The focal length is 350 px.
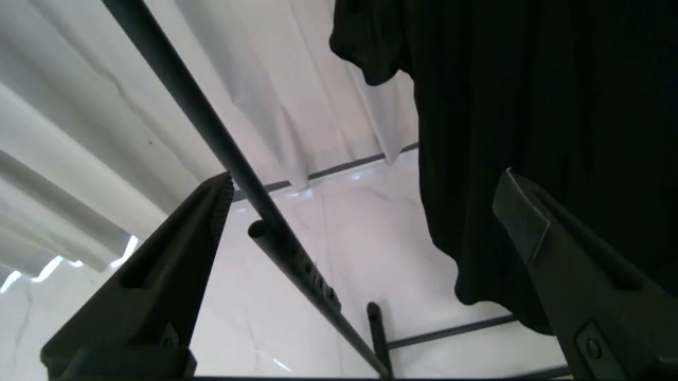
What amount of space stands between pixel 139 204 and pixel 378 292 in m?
0.969

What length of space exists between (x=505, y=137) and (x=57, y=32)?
1156 millimetres

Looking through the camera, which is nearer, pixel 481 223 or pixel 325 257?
pixel 481 223

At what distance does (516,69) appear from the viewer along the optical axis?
0.280 metres

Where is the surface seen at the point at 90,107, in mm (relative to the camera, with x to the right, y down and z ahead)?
(-790, -266, 1087)

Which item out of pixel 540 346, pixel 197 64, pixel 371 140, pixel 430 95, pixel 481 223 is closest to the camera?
pixel 430 95

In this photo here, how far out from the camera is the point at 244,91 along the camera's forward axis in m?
1.140

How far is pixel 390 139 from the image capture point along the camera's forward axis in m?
1.346

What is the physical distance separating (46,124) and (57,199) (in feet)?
1.228

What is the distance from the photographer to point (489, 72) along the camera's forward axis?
0.974 ft

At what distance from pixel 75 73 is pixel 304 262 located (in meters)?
1.008

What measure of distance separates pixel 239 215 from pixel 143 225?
1.355ft

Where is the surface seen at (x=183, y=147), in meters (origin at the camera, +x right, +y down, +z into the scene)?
(-0.584, -0.163, 1.300)

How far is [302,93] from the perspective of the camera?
3.935 feet

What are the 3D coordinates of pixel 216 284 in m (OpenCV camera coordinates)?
(-0.448, 0.345, 1.268)

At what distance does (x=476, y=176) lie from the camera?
40.7 cm

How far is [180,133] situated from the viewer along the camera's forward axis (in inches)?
49.34

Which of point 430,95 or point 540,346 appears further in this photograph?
point 540,346

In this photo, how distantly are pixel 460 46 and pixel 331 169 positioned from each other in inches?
45.00

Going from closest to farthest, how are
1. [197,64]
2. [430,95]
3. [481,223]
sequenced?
[430,95], [481,223], [197,64]

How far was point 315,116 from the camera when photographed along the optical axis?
1.283 m

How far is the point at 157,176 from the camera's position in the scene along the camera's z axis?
1.344 metres

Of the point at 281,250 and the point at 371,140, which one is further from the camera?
the point at 371,140
